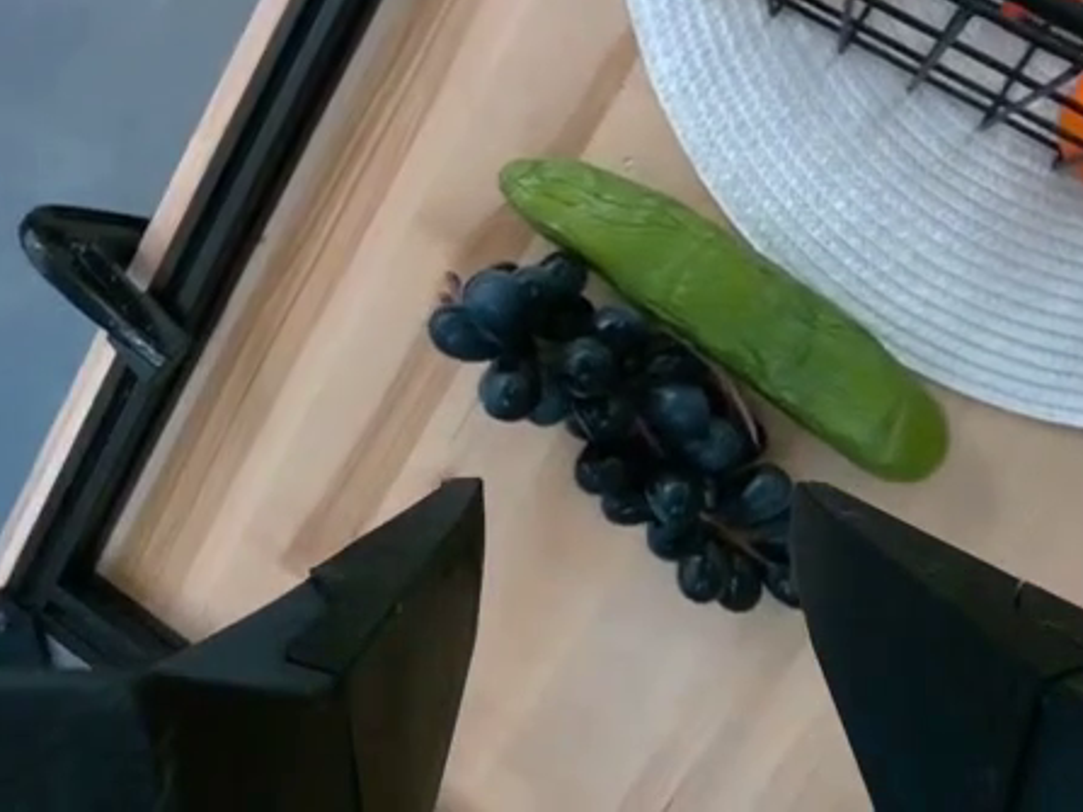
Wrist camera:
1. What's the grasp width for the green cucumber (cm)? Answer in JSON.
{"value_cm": 3.2}
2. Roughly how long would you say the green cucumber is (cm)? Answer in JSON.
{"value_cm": 15.5}
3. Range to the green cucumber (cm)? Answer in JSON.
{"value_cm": 23.3}
